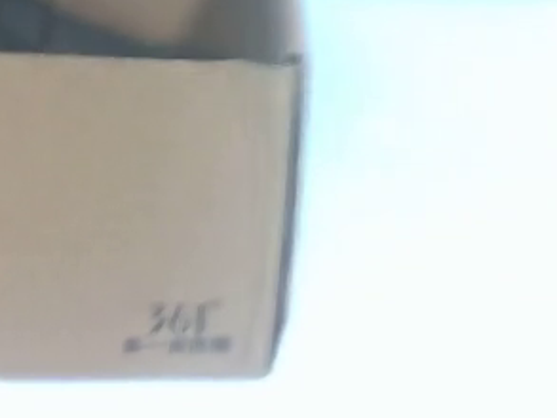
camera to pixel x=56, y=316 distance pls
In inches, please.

Pixel x=56, y=316 sits 15.2 in from the camera.

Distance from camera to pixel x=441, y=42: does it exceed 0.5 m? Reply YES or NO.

YES

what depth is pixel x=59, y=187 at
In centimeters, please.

From the viewpoint of this photo, pixel x=59, y=187 is 35.9 cm away.

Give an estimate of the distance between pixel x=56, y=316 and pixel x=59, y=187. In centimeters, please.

A string stretched from pixel x=56, y=316 to pixel x=59, y=187 would measure 5.1 cm.

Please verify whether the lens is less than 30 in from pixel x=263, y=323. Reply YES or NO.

YES

